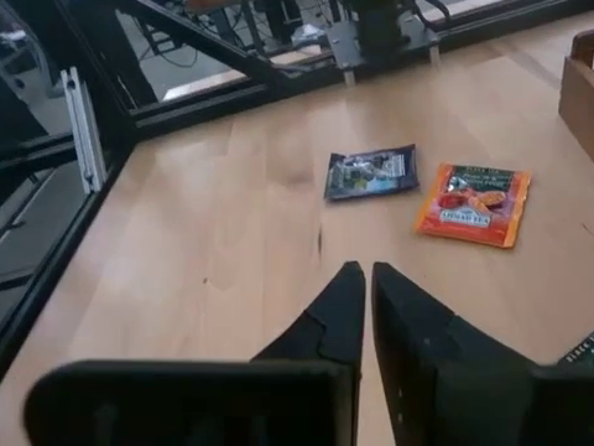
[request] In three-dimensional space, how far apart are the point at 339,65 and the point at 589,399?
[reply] around 0.498 metres
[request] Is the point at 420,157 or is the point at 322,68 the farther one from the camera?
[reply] the point at 322,68
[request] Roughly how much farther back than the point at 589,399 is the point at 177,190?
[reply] around 0.384 metres
